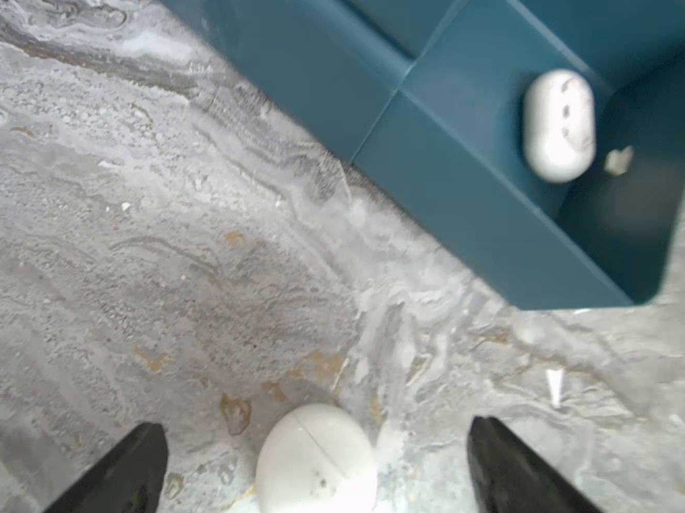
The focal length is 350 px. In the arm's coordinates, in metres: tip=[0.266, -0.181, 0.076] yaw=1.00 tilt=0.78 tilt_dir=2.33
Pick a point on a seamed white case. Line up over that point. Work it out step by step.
Seamed white case: at (316, 466)
Going straight down, the gripper lands at: (285, 397)
Error right in the image ≈ 0.010 m
Error up in the image ≈ -0.021 m
Image right, in the arm's axes = (cos(yaw), sin(yaw)) = (cos(1.00), sin(1.00)) = (0.540, 0.841)
Image up, in the arm's axes = (-sin(yaw), cos(yaw)) = (-0.841, 0.540)
Move = error right * image right + error up * image up = 0.010 * (0.540, 0.841) + (-0.021) * (-0.841, 0.540) = (0.023, -0.003) m
New position = tip + move = (0.266, -0.181) + (0.023, -0.003) = (0.289, -0.184) m
Length of the move = sqrt(0.023^2 + (-0.003)^2) = 0.023 m
Lined up before moving (within 0.02 m)? 0.023 >= 0.02, so no
